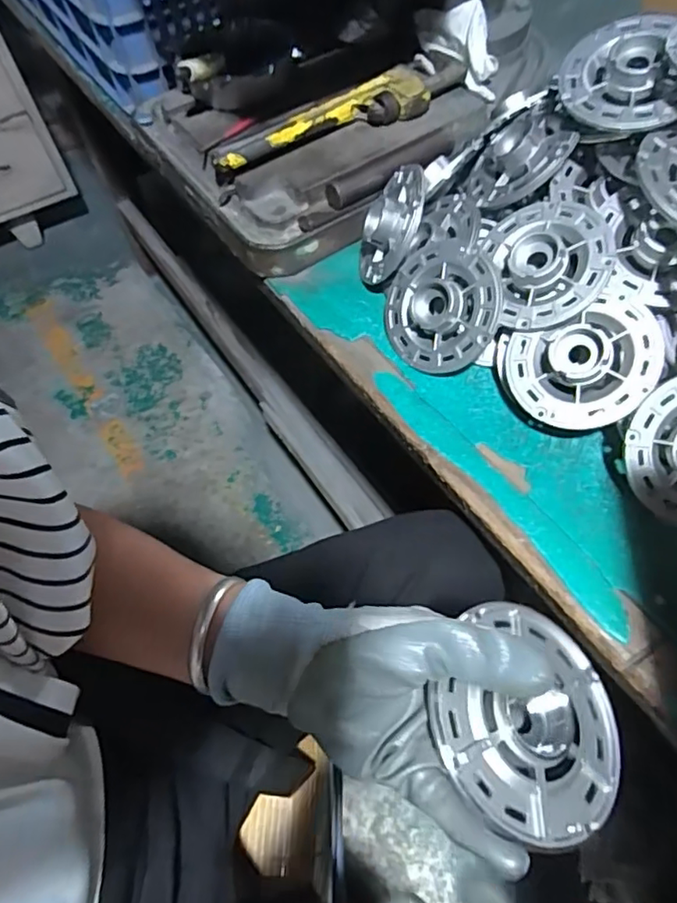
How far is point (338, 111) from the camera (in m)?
0.587
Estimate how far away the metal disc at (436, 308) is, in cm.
50.2
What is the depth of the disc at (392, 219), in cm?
54.9
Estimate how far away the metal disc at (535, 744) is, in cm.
29.3
